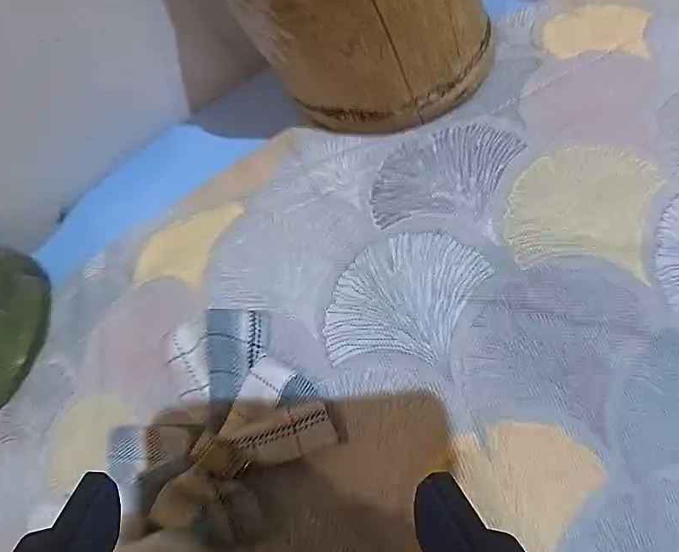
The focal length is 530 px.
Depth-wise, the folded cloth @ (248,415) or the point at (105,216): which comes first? the folded cloth @ (248,415)
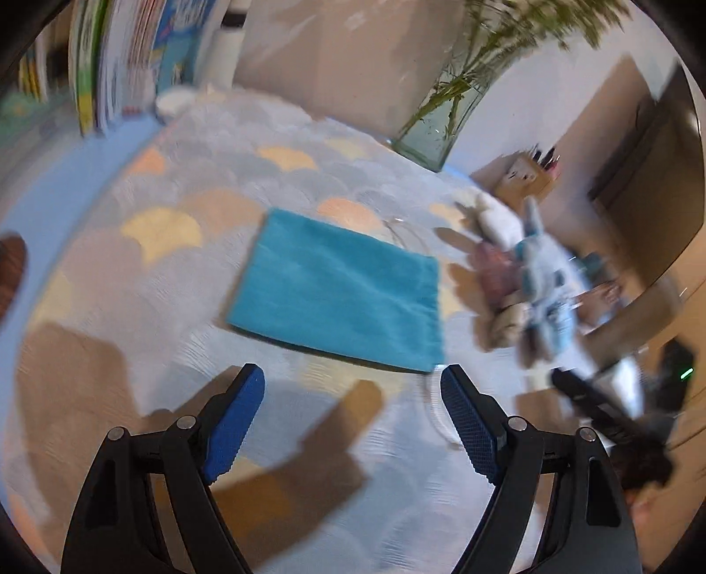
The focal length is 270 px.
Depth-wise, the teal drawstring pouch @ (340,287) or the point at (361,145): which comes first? the teal drawstring pouch @ (340,287)
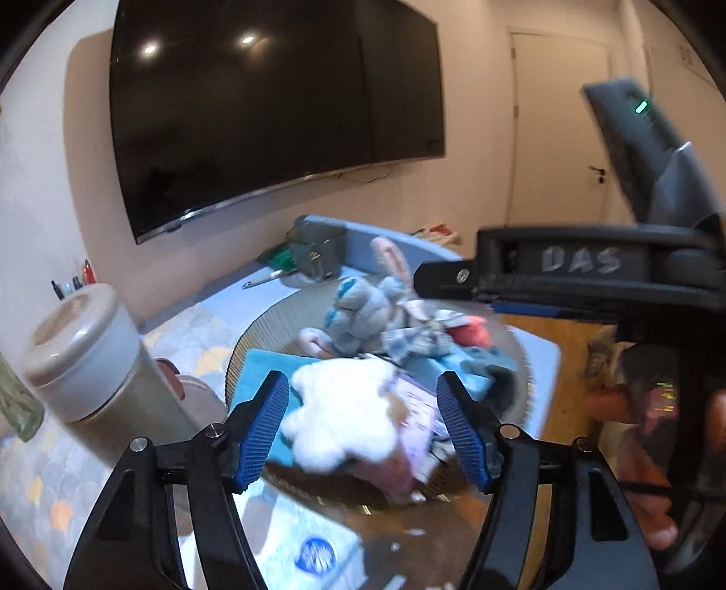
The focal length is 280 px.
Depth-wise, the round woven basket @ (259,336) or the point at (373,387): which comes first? the point at (373,387)
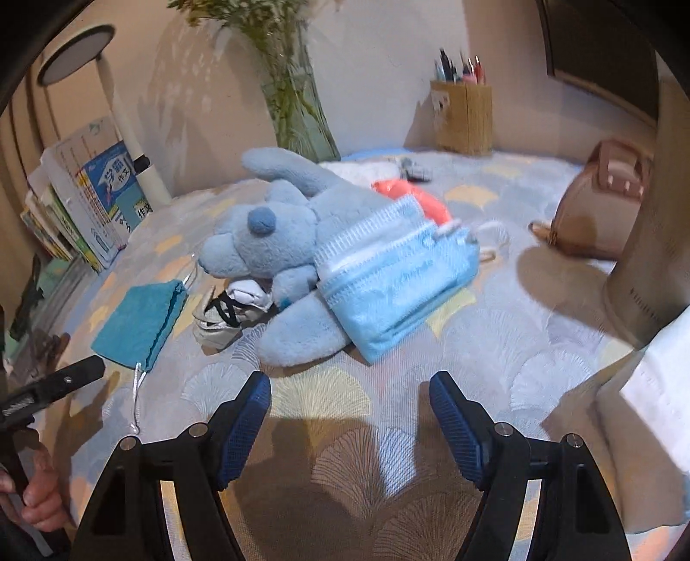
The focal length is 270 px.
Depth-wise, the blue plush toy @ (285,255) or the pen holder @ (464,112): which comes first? the blue plush toy
